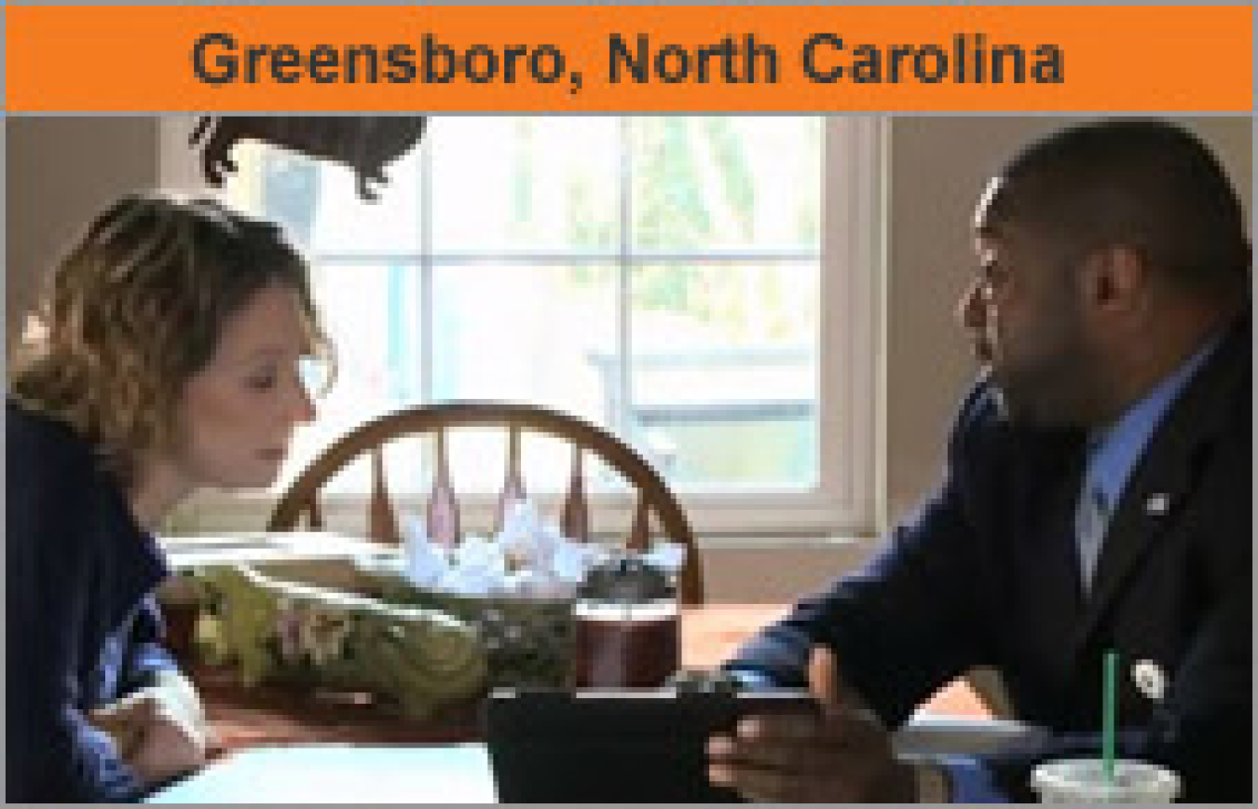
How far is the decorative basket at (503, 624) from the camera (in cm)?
385.4
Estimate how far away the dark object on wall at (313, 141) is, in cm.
427.5
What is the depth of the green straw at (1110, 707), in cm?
316.4
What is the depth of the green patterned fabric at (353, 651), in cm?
383.4
